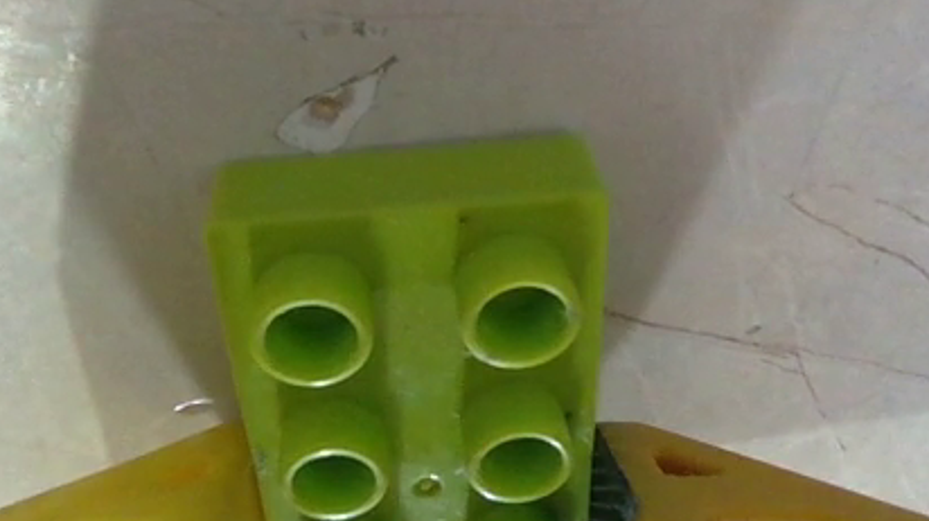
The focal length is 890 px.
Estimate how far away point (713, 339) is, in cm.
9.2
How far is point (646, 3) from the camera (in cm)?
7.2
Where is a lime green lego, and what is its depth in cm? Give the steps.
Position in the image: (411, 294)
Edges: (242, 405), (594, 405)
Size in pixels = 594 - 242 = 352 px
Physical size ≈ 3.1 cm
Distance = focal length · physical size / size in pixels = 890 · 3.1 / 352 = 7.8 cm
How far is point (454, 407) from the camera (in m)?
0.078
